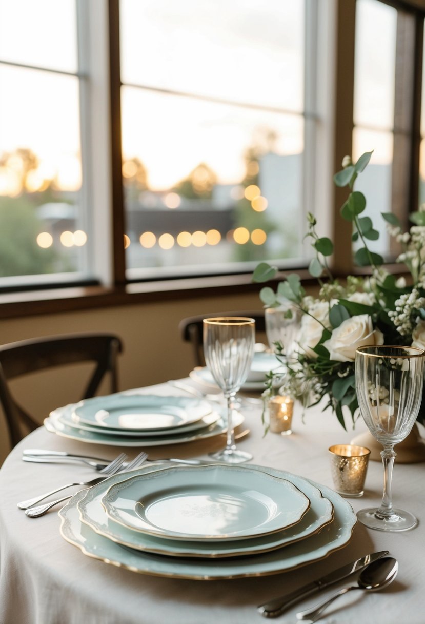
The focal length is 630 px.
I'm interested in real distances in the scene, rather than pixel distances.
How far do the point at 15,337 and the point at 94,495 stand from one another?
1.53m

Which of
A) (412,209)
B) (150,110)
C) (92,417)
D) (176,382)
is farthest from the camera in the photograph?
(412,209)

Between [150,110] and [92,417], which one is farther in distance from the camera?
[150,110]

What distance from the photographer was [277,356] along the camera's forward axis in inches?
41.8

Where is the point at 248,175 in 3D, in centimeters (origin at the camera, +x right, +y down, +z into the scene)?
(19, -72, 333)

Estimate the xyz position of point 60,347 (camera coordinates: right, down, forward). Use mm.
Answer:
(-413, 97, 1707)

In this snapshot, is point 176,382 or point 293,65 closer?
point 176,382

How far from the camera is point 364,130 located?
3.99 m

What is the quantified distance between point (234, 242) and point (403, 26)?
2.20 meters

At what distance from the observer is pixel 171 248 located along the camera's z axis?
2.98 metres

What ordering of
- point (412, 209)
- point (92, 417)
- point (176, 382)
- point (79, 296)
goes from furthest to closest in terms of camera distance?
point (412, 209) > point (79, 296) > point (176, 382) > point (92, 417)

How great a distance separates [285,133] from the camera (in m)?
3.50

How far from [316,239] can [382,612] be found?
64 centimetres

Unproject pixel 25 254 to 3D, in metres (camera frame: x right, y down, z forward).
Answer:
(-0.72, -0.22, 2.42)

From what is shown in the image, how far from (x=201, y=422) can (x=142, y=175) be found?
189 centimetres

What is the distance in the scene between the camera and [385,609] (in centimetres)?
60

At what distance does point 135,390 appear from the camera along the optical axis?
1.43 m

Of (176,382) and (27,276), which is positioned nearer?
(176,382)

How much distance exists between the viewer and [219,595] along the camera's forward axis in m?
0.61

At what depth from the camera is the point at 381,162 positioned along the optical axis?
4.28 m

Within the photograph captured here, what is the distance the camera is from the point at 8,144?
2.34 m

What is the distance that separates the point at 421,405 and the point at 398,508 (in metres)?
0.19

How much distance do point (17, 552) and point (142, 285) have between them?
1996 millimetres
